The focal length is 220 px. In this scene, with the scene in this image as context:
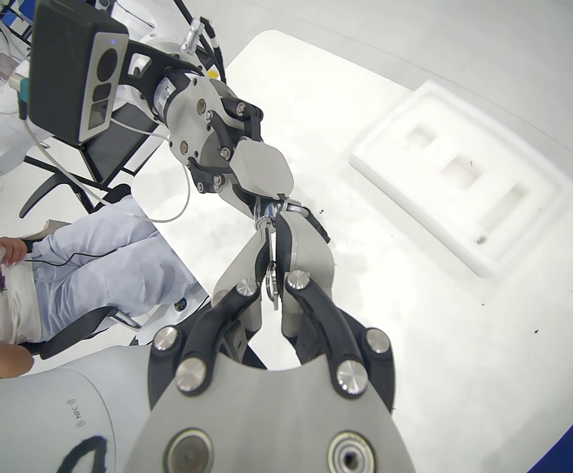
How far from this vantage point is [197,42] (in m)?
0.194

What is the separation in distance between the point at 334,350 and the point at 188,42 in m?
0.264

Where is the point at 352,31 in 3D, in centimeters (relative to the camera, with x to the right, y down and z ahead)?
(43.9, -118.2, 122.1)

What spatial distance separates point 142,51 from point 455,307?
1.706 ft

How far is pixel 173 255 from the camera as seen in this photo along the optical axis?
65.3cm

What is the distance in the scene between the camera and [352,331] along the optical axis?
7.7cm

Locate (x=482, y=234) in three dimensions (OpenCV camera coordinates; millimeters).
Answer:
(325, 11, 322)

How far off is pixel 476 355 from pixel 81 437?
57.9 centimetres

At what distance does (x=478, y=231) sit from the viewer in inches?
12.76

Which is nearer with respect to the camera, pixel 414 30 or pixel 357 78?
pixel 357 78

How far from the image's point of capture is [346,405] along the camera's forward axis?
2.17 inches

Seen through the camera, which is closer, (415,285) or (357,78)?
(415,285)

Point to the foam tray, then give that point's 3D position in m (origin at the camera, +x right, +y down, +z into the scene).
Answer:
(452, 179), at (0.296, -0.081, 0.351)

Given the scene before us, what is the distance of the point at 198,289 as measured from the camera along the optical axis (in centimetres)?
74.7

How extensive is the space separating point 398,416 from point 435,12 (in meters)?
1.864

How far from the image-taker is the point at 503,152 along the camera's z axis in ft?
1.082

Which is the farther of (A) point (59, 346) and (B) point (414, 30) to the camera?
(B) point (414, 30)

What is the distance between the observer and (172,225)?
0.530 m
